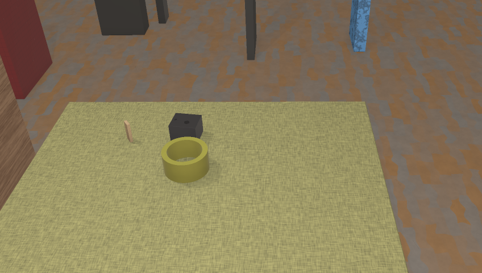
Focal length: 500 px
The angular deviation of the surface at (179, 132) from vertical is 0°.
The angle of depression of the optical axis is 36°.
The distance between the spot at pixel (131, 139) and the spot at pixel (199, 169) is 22 cm.
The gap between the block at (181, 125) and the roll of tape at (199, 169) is 4 cm.
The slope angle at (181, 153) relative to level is 90°.
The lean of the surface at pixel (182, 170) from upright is 0°.
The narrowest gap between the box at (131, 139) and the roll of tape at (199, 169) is 12 cm.
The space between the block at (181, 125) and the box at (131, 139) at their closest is 9 cm.
